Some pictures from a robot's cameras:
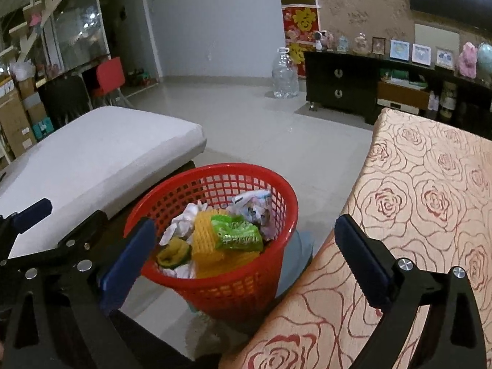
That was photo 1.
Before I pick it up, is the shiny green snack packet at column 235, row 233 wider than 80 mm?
no

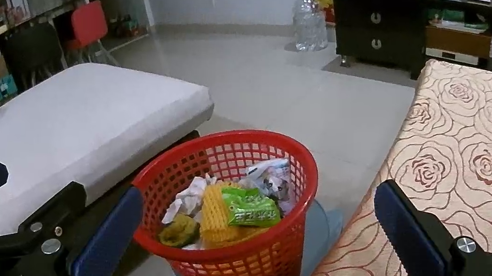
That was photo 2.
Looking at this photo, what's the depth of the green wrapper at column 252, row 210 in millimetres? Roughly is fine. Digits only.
297

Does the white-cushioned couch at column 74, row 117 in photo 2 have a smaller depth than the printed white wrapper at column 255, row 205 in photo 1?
no

